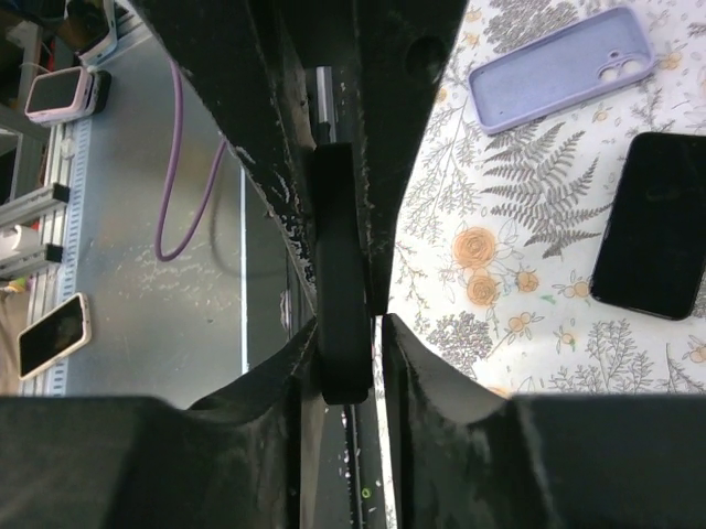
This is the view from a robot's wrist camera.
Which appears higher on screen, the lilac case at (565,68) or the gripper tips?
In the camera image, the lilac case at (565,68) appears higher than the gripper tips.
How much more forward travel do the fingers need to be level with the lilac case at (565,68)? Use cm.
It's 31.7cm.
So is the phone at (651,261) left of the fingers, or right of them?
Confirmed: right.
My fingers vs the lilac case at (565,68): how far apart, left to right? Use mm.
Roughly 196mm to the right.
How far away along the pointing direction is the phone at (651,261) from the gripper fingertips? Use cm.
Something like 13.8cm.
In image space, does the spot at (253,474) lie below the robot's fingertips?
Yes.
